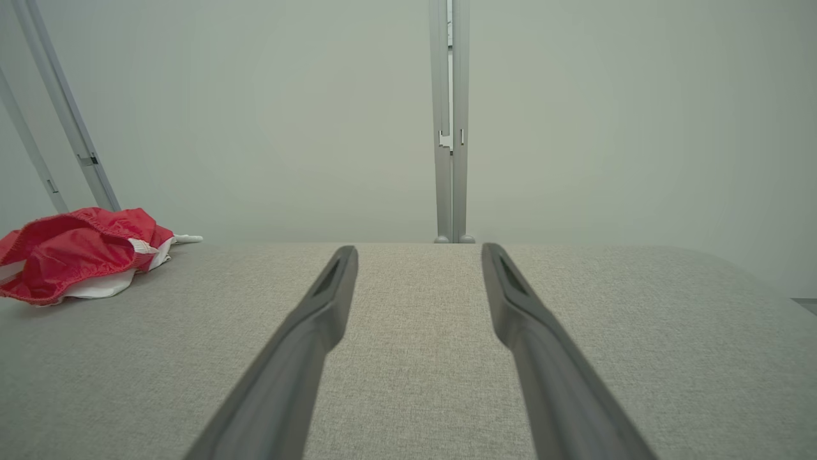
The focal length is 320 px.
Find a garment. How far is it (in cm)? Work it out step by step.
Position in the image: (74, 254)
Edges: (80, 208), (93, 297)
Size in the image = sqrt((93 - 80)^2 + (297 - 208)^2) = 90 px
Actual size: about 12.3 cm
Depth = focal length * actual size / size in the image = 320 * 12.3 / 90 = 43.7 cm
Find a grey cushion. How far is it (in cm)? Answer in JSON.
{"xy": [123, 365], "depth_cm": 29.7}
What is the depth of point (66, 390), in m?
0.274
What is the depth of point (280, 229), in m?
0.878
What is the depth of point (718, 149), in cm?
64.2
